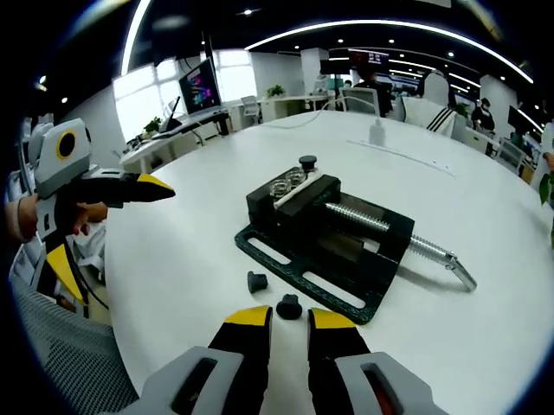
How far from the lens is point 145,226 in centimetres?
23.2

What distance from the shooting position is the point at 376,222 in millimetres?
134

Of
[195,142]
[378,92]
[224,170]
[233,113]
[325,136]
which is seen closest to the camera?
[224,170]

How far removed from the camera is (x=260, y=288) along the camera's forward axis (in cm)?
13.8

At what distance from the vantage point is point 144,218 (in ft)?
0.827

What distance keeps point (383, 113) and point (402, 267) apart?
2.138 meters

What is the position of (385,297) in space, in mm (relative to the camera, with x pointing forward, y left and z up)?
(119, -78, -62)

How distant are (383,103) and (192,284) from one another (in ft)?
7.436

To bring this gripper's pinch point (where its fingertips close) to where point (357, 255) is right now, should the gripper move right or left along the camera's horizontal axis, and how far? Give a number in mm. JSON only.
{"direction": "right", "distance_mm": 49}

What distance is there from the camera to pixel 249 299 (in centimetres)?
13.4

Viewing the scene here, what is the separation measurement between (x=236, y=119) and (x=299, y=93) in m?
2.409

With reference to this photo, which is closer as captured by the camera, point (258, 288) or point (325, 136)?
point (258, 288)

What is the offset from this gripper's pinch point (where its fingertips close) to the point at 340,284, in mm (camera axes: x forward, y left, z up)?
(7, -39, 11)

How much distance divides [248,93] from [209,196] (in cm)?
489.1

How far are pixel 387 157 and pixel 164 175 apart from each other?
545 millimetres

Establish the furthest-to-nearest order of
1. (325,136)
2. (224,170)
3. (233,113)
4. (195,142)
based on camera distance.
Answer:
(233,113), (195,142), (325,136), (224,170)

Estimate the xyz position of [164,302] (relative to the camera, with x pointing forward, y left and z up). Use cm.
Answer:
(13.2, 11.4, -7.8)

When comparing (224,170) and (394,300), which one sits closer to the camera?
(394,300)

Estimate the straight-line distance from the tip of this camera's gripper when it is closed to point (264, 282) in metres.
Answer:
0.027

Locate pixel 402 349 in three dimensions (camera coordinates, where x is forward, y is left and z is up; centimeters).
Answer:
(8.3, -8.0, -9.0)

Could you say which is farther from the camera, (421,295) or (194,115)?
(194,115)

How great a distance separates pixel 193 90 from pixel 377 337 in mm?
1017

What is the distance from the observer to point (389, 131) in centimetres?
50.6

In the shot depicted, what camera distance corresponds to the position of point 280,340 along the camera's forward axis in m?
0.106

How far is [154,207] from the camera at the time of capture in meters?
0.273

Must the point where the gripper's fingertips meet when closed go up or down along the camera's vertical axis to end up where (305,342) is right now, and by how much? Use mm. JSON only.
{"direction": "down", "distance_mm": 22}

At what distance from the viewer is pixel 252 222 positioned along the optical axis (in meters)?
0.194
